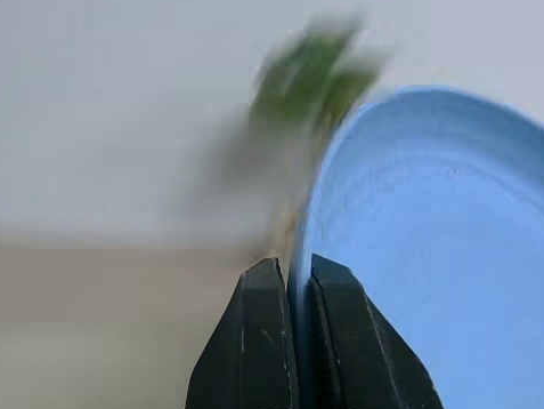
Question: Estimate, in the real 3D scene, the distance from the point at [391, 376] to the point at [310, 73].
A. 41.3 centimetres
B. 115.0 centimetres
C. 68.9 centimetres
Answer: A. 41.3 centimetres

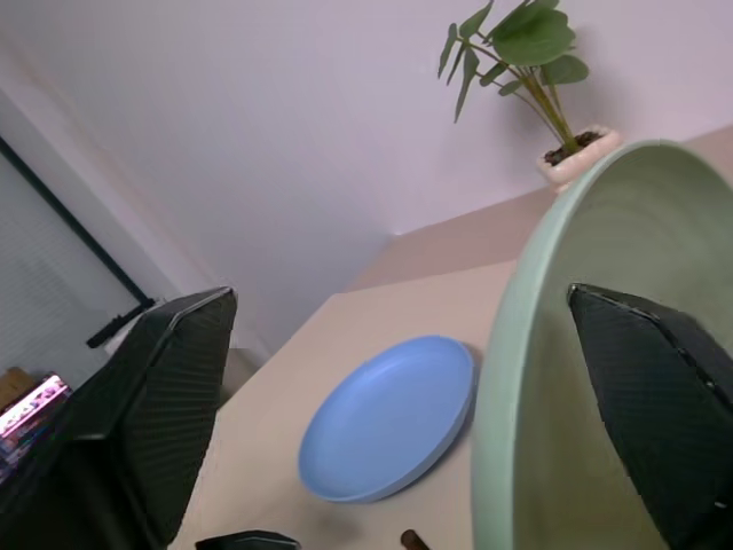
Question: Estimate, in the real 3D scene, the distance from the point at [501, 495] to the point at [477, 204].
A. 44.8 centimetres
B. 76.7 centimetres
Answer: B. 76.7 centimetres

